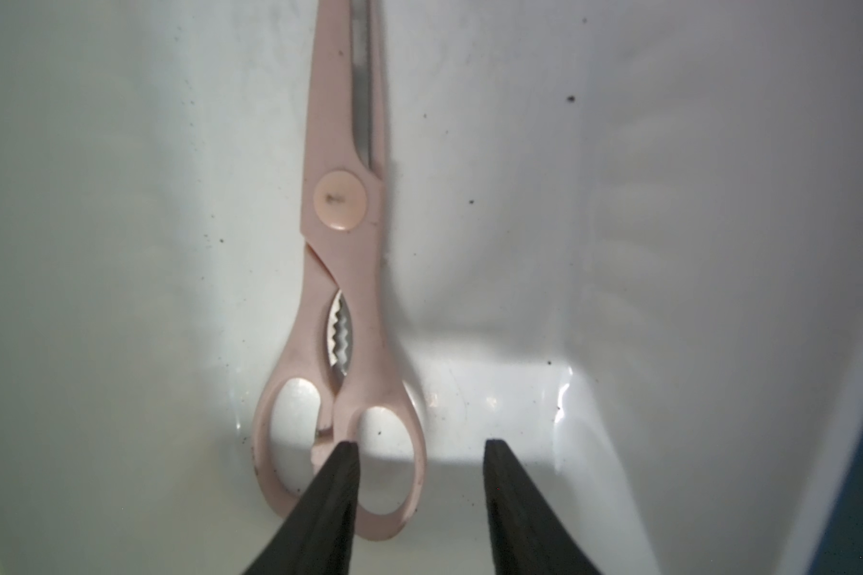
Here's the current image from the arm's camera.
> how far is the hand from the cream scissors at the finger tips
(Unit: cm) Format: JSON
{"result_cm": 8}
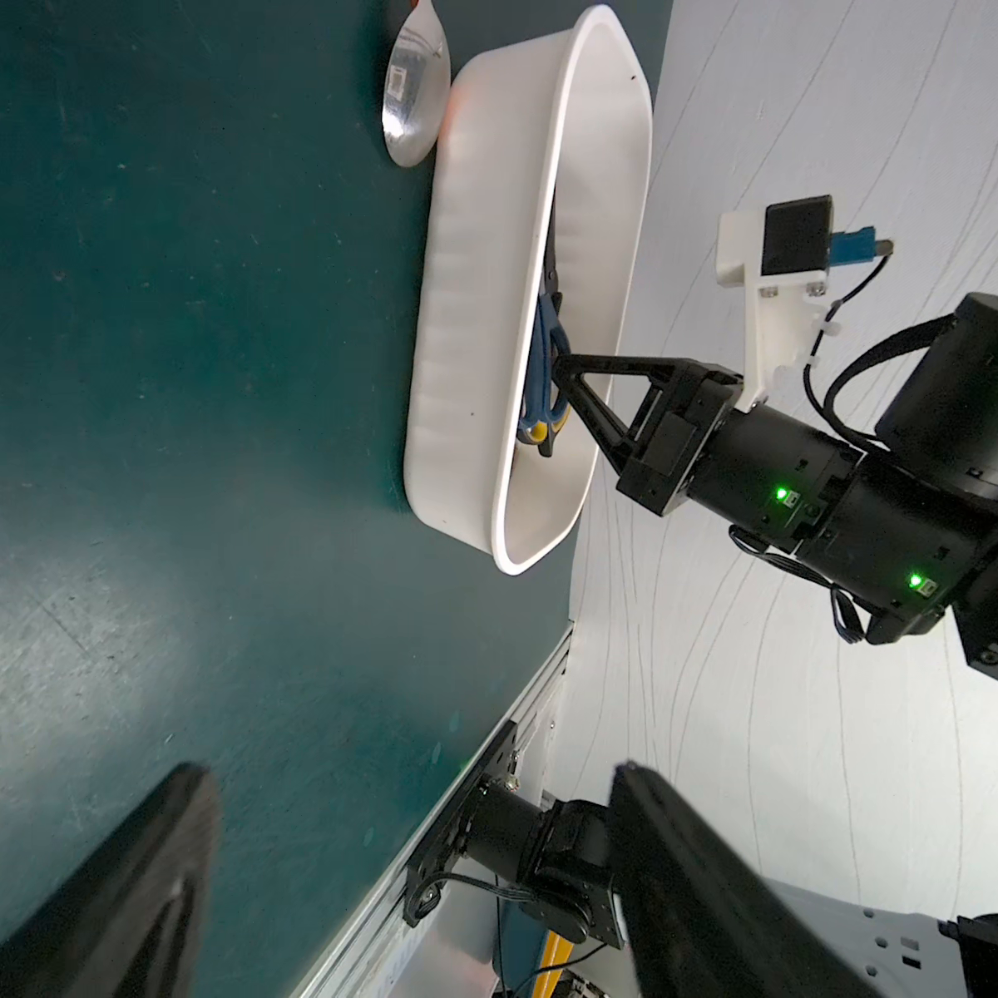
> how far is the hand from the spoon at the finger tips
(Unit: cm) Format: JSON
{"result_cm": 24}
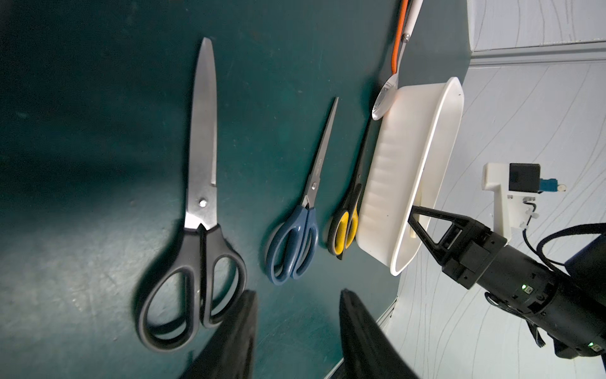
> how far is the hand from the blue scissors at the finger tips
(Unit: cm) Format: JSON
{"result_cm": 10}
